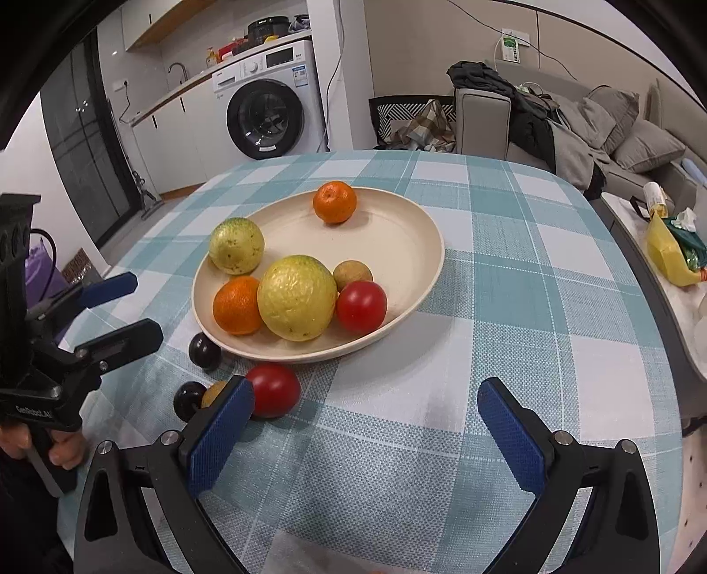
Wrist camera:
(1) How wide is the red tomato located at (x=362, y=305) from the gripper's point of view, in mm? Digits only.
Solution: 29
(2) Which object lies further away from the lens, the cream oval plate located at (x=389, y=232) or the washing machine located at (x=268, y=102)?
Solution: washing machine
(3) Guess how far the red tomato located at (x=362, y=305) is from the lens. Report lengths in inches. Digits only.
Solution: 6.0
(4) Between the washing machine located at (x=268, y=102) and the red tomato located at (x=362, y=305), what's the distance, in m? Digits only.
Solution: 1.674
